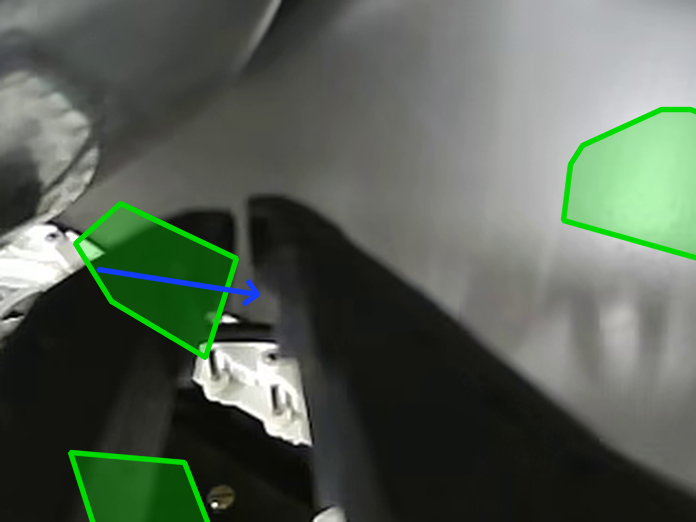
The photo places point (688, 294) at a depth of 185 millimeters.
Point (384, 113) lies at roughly 211 millimeters from the camera.
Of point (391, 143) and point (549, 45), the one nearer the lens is point (549, 45).
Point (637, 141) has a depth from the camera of 174 millimeters.
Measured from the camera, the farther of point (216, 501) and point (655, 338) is point (216, 501).
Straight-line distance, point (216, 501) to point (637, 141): 170 millimeters.
